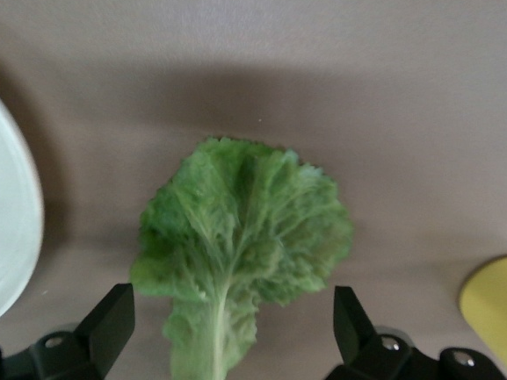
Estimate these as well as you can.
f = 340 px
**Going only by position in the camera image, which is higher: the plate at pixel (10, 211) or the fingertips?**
the plate at pixel (10, 211)

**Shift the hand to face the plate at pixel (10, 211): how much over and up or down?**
left: 127 millimeters and up: 35 millimeters

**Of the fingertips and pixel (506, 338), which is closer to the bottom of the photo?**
pixel (506, 338)

